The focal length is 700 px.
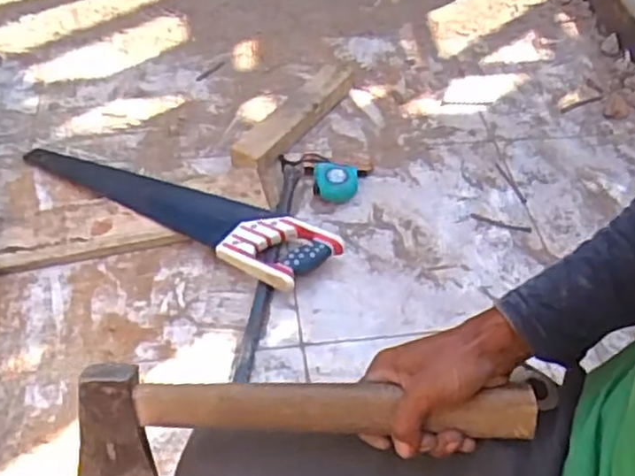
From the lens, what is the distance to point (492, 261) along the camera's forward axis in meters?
1.06

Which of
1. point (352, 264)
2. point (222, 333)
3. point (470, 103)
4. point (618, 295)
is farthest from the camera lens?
point (470, 103)

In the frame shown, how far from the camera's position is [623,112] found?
1.32 metres

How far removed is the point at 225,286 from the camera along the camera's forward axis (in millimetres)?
1018

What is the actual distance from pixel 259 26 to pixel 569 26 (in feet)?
2.23

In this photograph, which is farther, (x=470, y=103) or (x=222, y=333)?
(x=470, y=103)

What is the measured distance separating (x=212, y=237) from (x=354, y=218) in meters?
0.23

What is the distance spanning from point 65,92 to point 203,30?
0.32 metres

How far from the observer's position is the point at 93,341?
3.072 feet

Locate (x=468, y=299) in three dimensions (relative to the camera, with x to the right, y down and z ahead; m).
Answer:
(0.219, 0.089, 1.009)

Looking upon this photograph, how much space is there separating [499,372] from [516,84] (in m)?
1.01

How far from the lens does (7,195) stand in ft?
3.67

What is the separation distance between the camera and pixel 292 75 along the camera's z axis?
1371mm

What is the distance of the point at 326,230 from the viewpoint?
108.5cm

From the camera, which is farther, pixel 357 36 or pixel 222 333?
pixel 357 36

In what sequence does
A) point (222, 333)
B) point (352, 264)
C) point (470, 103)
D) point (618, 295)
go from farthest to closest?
1. point (470, 103)
2. point (352, 264)
3. point (222, 333)
4. point (618, 295)

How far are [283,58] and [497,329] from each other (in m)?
1.02

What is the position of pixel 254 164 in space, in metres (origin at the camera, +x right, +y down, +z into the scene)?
(-0.102, -0.120, 1.144)

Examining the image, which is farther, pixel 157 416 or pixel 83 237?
pixel 83 237

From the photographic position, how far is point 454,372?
0.50 m

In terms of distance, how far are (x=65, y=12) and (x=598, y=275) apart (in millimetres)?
1371

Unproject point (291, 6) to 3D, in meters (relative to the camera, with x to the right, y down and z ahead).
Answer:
(-0.056, -0.504, 1.537)

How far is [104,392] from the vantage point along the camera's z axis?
0.51 meters
